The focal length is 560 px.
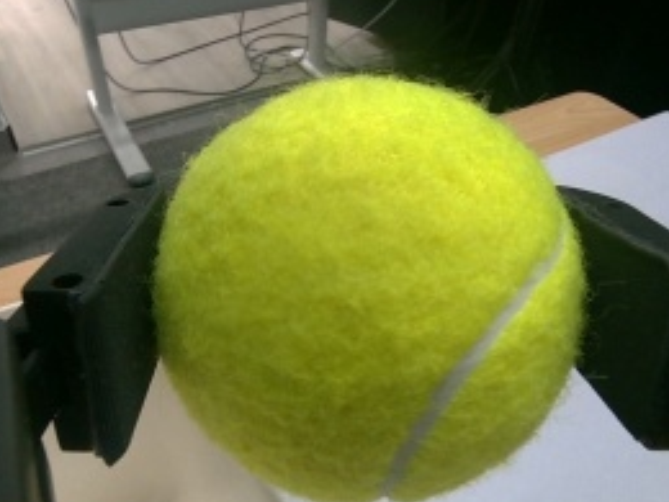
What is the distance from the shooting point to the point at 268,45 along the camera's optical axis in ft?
7.435

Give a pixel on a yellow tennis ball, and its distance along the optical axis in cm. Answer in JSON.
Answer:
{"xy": [361, 284], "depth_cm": 5.5}

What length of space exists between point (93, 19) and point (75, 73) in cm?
48.1

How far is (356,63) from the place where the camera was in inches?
84.57

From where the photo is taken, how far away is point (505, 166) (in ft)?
0.207

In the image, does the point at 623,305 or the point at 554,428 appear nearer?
the point at 623,305

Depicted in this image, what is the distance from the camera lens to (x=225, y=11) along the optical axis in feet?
5.856

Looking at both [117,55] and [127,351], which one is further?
[117,55]

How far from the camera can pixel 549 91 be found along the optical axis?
5.205 ft

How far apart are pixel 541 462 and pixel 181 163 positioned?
4.851 ft

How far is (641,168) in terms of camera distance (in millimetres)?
538

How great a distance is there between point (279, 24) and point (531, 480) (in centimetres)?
242.6

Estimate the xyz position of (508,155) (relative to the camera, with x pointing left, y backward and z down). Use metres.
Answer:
(-0.020, -0.065, -0.011)

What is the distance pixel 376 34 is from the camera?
6.735 ft

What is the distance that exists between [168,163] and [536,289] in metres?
1.656

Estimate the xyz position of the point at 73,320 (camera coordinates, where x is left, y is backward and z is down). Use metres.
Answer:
(0.034, -0.072, 0.009)

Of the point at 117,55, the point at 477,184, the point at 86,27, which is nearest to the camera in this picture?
the point at 477,184

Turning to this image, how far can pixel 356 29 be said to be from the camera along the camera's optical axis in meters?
2.302
